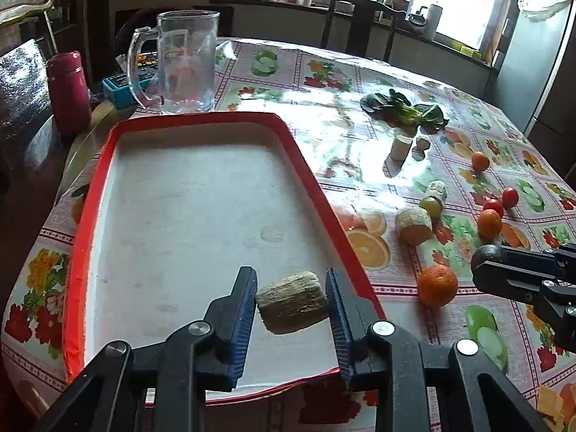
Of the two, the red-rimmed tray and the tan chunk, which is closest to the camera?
the tan chunk
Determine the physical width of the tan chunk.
around 1.1 inches
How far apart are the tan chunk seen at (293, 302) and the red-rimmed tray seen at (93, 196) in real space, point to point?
around 8.2 inches
